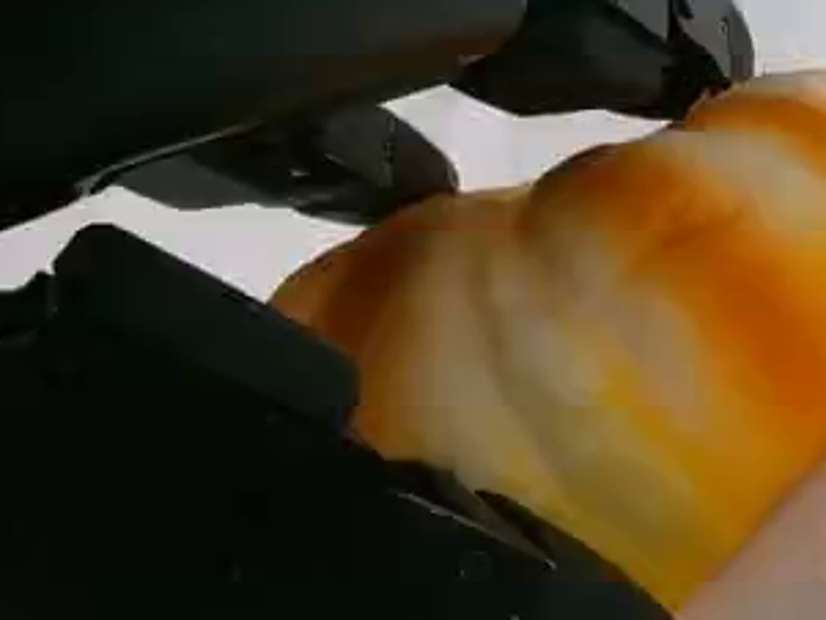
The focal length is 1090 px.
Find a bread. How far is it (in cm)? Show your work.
Pixel: (657, 319)
Edges: (557, 165), (779, 505)
Span in the image = √((779 - 557)² + (505 - 165)²) = 406 px
Actual span ≈ 4.9 cm
Depth = focal length · actual span / span in the image = 1090 · 4.9 / 406 = 13.2 cm
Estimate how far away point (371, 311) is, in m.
0.131
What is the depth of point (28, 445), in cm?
8.0
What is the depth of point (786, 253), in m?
0.127
